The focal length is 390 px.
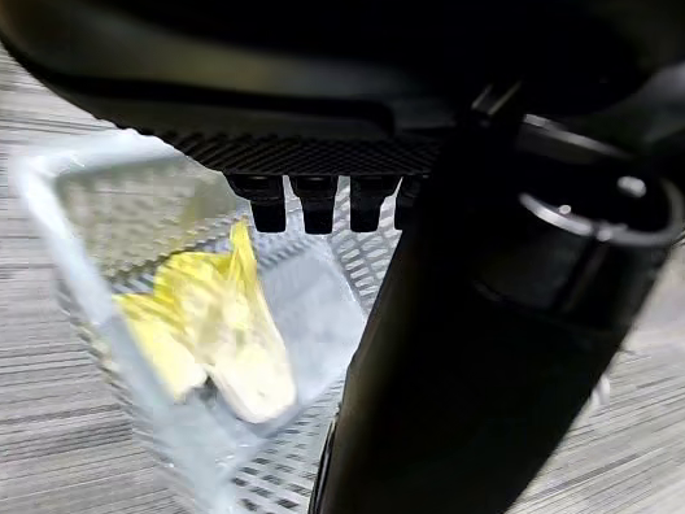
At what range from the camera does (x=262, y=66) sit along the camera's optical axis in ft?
0.170

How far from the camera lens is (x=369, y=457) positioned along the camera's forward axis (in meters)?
0.078

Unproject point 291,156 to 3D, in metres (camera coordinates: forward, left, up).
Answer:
(0.075, 0.010, 0.019)

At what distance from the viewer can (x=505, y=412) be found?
6.4 cm

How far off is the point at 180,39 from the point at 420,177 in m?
0.086

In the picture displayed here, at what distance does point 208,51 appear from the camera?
50 millimetres

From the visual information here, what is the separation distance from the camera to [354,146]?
70mm

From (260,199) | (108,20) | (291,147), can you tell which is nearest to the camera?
(108,20)

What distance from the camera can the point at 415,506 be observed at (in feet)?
0.264

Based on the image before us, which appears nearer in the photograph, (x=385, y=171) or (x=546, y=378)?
(x=546, y=378)

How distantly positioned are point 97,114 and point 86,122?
1.206 meters

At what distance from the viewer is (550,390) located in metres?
0.061

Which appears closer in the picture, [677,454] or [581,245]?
[581,245]

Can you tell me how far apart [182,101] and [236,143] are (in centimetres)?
1.3

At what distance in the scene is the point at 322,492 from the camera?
0.320 feet

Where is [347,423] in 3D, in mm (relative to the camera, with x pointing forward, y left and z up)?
(83, -1, -36)

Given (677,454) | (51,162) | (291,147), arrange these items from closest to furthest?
(291,147)
(51,162)
(677,454)

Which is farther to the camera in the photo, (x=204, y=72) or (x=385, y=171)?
(x=385, y=171)

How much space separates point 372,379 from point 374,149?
0.138ft

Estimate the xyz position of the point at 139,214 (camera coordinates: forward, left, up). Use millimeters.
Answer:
(282, 144, 29)

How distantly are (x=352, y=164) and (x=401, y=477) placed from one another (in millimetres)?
63

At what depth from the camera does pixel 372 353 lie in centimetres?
7.4
